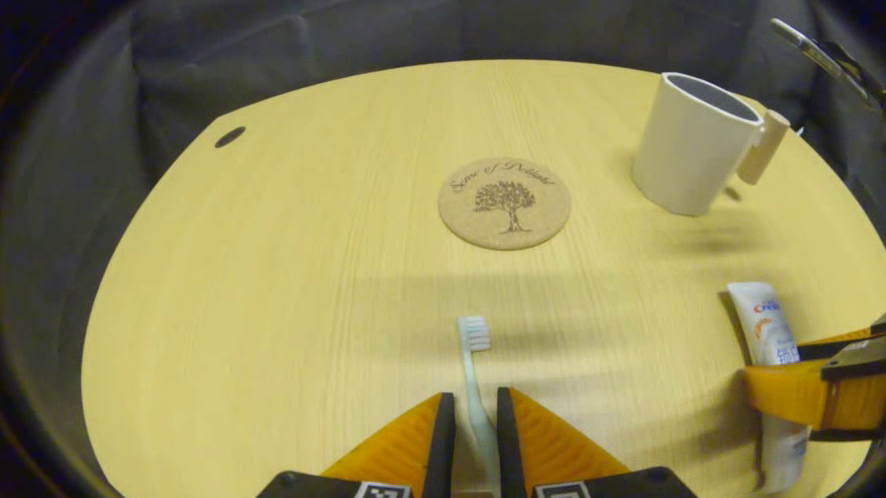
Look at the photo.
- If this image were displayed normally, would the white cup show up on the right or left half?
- Right
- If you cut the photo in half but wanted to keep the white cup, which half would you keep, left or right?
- Right
